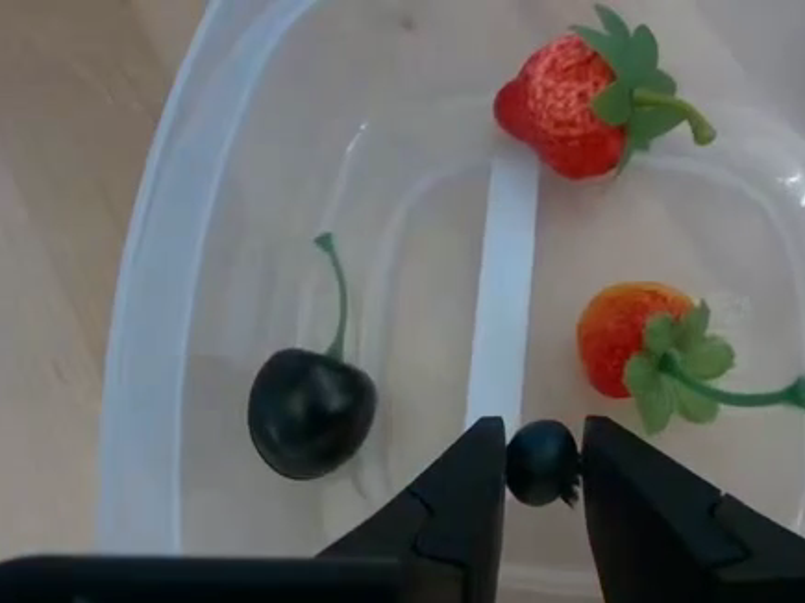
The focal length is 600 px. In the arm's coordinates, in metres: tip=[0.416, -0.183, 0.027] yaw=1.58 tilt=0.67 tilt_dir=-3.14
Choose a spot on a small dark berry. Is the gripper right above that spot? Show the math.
Small dark berry: at (541, 461)
Spot straight below the gripper: (547, 443)
Error right in the image ≈ -0.002 m
Error up in the image ≈ -0.004 m
Image right, in the arm's axes = (cos(yaw), sin(yaw)) = (cos(1.58), sin(1.58)) = (-0.009, 1.000)
Image up, in the arm's axes = (-sin(yaw), cos(yaw)) = (-1.000, -0.009)
Move = error right * image right + error up * image up = -0.002 * (-0.009, 1.000) + (-0.004) * (-1.000, -0.009) = (0.004, -0.002) m
New position = tip + move = (0.416, -0.183) + (0.004, -0.002) = (0.420, -0.185) m
Length of the move = sqrt(0.004^2 + (-0.002)^2) = 0.004 m
Lined up (within 0.02 m)? 0.004 < 0.02, so yes
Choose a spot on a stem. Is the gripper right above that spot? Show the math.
Stem: at (339, 317)
Spot straight below the gripper: (547, 443)
Error right in the image ≈ -0.045 m
Error up in the image ≈ 0.032 m
Image right, in the arm's axes = (cos(yaw), sin(yaw)) = (cos(1.58), sin(1.58)) = (-0.009, 1.000)
Image up, in the arm's axes = (-sin(yaw), cos(yaw)) = (-1.000, -0.009)
Move = error right * image right + error up * image up = -0.045 * (-0.009, 1.000) + 0.032 * (-1.000, -0.009) = (-0.032, -0.045) m
New position = tip + move = (0.416, -0.183) + (-0.032, -0.045) = (0.384, -0.228) m
Length of the move = sqrt((-0.032)^2 + (-0.045)^2) = 0.055 m
Lined up (within 0.02 m)? 0.055 >= 0.02, so no
